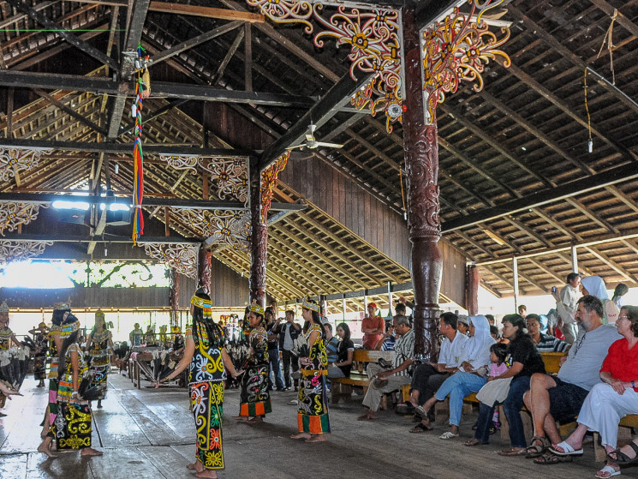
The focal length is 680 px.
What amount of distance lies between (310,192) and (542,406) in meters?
10.5

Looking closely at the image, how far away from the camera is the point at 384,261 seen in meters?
17.5

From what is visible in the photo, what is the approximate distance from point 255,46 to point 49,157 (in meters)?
5.87

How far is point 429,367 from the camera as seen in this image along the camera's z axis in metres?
6.52

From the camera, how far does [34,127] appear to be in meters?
14.6

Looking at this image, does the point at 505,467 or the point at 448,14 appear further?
the point at 448,14

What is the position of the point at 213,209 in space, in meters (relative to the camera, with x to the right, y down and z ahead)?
(-2.18, -0.62, 13.91)

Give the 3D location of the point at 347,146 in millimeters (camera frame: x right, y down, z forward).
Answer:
(591, -1987, 14529)

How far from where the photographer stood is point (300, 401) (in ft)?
20.5

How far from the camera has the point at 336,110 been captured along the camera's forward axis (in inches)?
370

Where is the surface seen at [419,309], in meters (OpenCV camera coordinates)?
(0.96, 0.67, 6.60)

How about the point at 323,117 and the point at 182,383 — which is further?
the point at 182,383

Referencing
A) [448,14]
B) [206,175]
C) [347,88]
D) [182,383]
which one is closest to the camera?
[448,14]

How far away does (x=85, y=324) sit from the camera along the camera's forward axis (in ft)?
83.9

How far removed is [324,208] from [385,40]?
27.7 feet

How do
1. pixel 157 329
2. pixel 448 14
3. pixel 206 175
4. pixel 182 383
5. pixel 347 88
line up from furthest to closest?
pixel 157 329 → pixel 206 175 → pixel 182 383 → pixel 347 88 → pixel 448 14

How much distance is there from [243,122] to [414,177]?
7.34 meters

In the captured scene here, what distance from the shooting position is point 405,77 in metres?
6.78

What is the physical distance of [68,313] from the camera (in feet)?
18.6

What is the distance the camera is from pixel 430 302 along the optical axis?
21.4 ft

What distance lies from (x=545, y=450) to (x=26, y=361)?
8.79 metres

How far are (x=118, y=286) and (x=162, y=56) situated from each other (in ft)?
59.5

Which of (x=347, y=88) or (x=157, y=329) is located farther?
(x=157, y=329)
